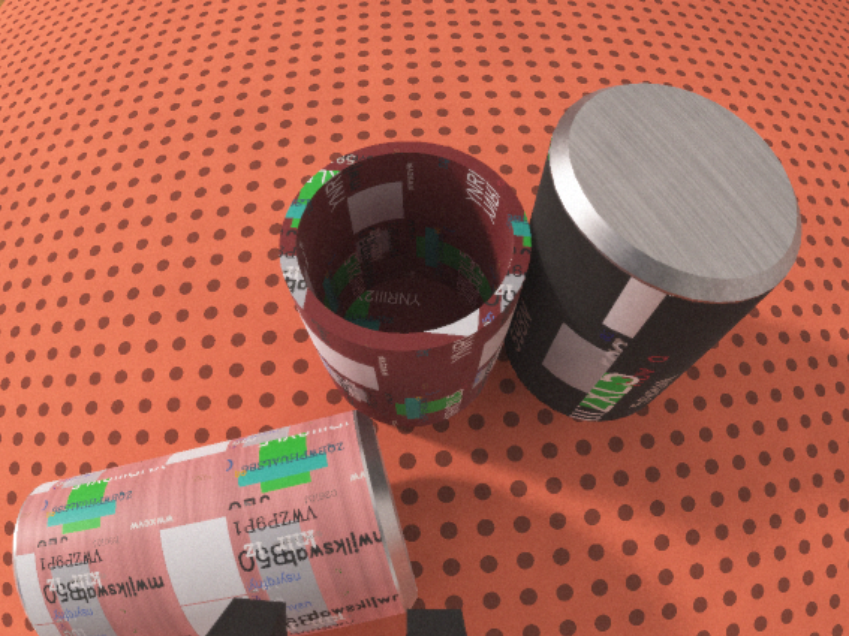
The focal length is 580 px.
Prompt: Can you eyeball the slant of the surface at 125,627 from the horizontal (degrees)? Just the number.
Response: 41

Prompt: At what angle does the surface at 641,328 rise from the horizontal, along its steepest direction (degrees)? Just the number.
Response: 90

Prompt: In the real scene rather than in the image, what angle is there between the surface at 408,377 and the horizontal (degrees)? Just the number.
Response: 90

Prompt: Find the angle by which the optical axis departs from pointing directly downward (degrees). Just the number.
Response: 26

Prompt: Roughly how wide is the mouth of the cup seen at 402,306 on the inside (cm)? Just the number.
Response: 6.2

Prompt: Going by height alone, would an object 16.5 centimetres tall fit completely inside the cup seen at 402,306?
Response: No

